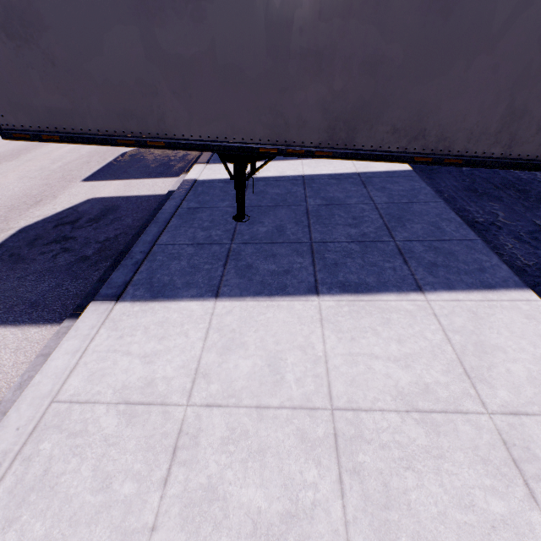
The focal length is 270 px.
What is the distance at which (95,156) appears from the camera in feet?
30.2

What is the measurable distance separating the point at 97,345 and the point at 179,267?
1.40m

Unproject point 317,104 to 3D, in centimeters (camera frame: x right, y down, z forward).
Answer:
(60, -214, 349)

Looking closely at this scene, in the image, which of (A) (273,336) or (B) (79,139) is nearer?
(A) (273,336)

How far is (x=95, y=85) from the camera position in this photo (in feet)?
11.4

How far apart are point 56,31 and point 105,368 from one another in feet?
12.7

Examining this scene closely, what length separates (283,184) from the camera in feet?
19.5

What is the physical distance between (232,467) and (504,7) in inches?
201

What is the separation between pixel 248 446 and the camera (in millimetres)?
2100

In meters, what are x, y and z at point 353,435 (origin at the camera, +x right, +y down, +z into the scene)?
(0.65, 1.30, 2.12)

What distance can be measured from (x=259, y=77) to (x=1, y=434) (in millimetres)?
4420

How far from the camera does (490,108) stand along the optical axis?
3.43m

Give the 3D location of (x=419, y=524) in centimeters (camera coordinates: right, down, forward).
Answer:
(95, 161, 172)

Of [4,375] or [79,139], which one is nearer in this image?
[4,375]

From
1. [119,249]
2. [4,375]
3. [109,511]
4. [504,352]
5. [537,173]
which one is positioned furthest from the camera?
[537,173]

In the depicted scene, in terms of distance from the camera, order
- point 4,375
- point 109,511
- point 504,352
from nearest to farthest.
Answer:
point 109,511 < point 504,352 < point 4,375

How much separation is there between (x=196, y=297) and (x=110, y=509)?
2.01 meters

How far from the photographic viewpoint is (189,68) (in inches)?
130

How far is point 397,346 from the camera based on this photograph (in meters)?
2.71

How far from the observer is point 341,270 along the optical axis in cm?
364

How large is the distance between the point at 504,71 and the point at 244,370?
4.50 meters

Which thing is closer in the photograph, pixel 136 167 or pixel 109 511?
pixel 109 511

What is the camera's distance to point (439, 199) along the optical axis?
5051mm
